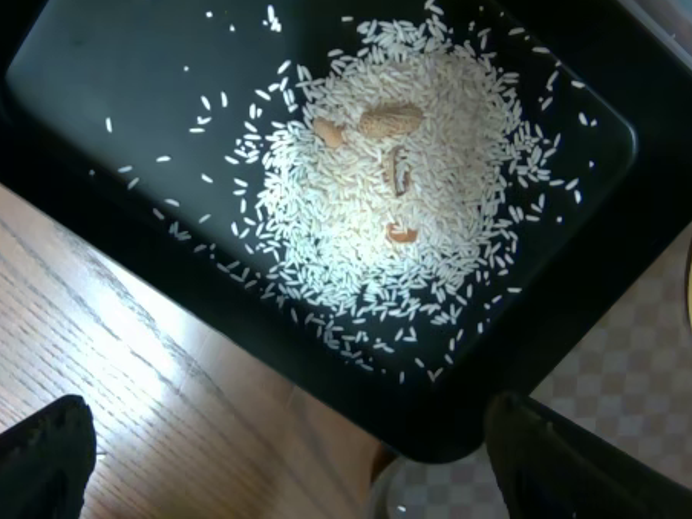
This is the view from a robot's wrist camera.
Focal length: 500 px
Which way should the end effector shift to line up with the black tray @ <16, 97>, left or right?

From what I can see, left.

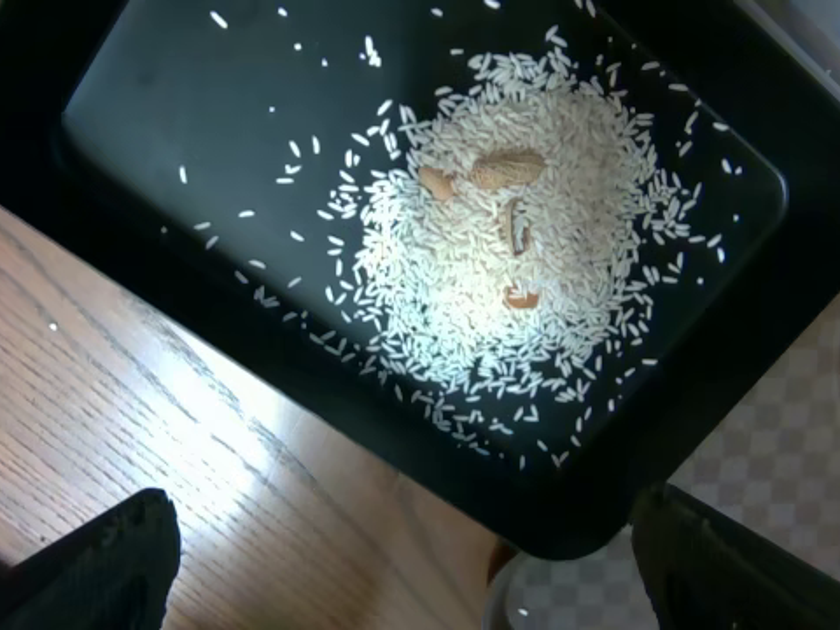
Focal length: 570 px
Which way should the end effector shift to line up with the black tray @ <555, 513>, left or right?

From what I can see, right.

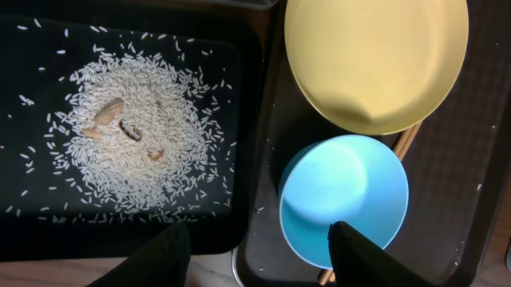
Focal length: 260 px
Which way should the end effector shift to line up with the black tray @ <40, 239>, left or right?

From what I can see, left.

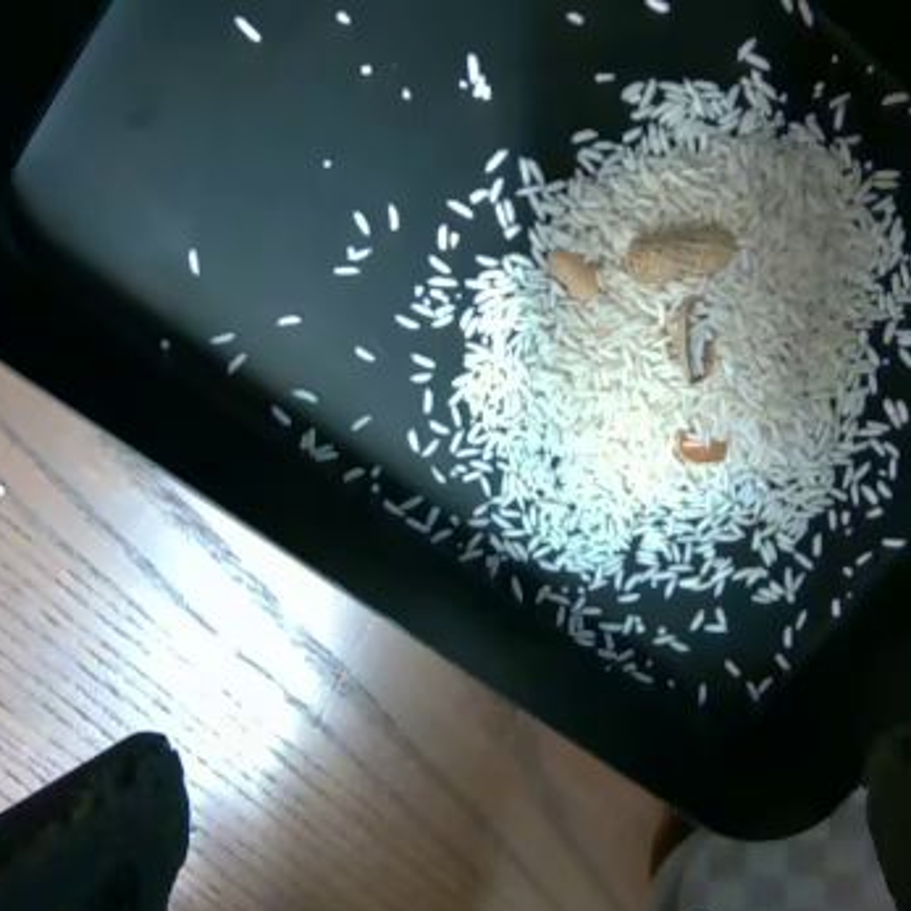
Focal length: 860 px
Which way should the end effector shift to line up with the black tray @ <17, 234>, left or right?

From what I can see, left.

